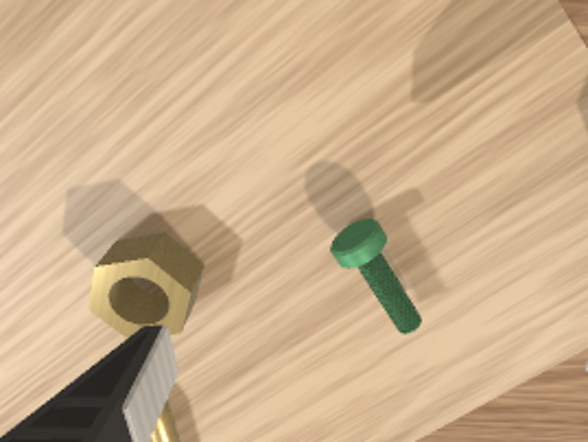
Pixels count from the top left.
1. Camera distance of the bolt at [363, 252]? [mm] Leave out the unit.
141
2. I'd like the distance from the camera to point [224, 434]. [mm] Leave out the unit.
203
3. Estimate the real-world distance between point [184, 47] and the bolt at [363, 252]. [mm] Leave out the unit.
68
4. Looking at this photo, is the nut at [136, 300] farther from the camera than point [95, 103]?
Yep
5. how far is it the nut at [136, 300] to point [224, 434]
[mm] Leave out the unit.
64
